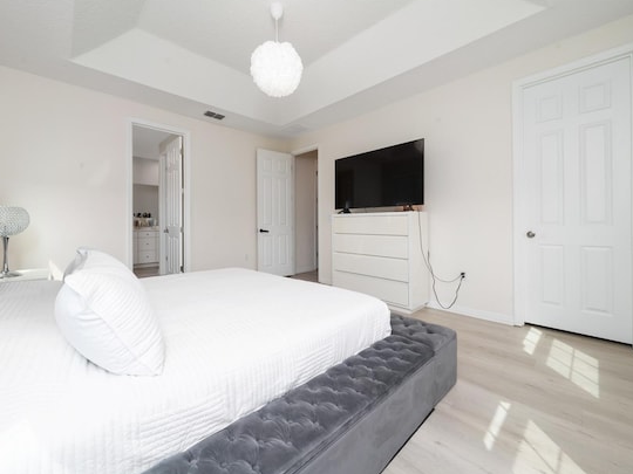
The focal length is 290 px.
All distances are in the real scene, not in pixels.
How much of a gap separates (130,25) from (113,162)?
4.74 feet

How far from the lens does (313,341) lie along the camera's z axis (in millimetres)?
1226

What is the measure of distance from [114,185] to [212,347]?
10.7 feet

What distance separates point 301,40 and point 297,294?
2889mm

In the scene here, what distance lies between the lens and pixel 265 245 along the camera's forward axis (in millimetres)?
4884

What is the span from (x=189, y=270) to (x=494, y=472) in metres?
3.79

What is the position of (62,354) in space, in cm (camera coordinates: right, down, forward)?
(-75, 35, 81)

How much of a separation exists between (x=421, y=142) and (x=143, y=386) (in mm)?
3323

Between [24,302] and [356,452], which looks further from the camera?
[24,302]

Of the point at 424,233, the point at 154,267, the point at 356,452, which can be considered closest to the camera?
the point at 356,452

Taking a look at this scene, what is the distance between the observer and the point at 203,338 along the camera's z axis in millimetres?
1064

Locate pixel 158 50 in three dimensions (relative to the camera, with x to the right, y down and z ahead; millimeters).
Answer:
(-1738, -2039, 3120)

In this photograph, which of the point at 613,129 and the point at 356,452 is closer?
the point at 356,452

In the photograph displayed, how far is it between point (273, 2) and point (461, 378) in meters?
3.37

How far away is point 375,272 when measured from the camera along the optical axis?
3.58 metres

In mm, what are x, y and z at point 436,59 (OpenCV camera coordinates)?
(1116, -1671, 2833)

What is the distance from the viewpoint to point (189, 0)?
258 centimetres

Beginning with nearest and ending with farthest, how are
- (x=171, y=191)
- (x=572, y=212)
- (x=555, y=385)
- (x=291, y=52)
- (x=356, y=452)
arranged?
(x=356, y=452) < (x=555, y=385) < (x=291, y=52) < (x=572, y=212) < (x=171, y=191)

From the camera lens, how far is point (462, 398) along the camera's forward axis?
66.6 inches

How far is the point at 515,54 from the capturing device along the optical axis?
2851 mm

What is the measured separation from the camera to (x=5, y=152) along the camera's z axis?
270 centimetres

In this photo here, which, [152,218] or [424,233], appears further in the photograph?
[152,218]

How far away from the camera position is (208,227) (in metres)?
4.23
